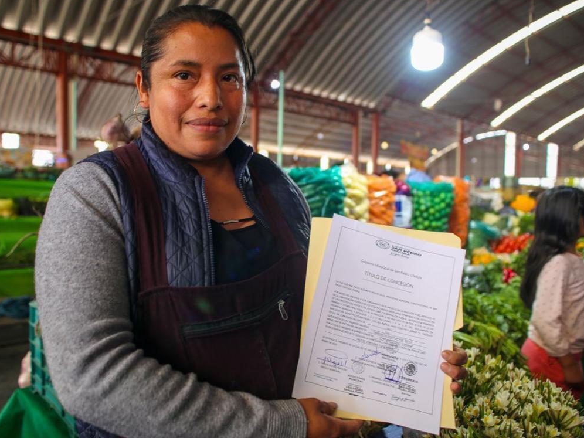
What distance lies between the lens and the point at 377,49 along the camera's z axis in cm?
1273

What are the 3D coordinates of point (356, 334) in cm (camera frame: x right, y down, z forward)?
(14, 25, 93)

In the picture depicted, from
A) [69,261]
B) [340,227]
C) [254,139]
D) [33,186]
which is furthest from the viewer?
[254,139]

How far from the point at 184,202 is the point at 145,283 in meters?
0.19

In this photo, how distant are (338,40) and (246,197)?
1198cm

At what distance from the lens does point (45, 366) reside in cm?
225

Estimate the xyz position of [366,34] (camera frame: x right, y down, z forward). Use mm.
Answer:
(2048, -5087, 11916)

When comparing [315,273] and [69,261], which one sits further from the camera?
[315,273]

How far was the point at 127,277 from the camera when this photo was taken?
81 cm

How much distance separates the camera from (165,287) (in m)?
0.82

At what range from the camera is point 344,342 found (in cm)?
93

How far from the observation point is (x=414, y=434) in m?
1.22

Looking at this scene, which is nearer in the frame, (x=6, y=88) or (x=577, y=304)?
(x=577, y=304)

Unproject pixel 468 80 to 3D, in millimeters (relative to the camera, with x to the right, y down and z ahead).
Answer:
(1106, -874, 2748)

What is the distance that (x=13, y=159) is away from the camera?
703 centimetres

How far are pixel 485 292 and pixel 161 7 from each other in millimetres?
8631

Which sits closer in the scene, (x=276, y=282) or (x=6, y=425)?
(x=276, y=282)

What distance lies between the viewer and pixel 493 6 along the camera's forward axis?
3.09 meters

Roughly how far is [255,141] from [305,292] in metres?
12.6

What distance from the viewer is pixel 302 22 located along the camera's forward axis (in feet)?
36.2

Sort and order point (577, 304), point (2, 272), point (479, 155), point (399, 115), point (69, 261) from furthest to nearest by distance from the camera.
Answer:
point (399, 115), point (479, 155), point (2, 272), point (577, 304), point (69, 261)

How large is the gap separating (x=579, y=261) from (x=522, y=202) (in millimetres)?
4866

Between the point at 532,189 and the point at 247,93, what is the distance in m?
5.75
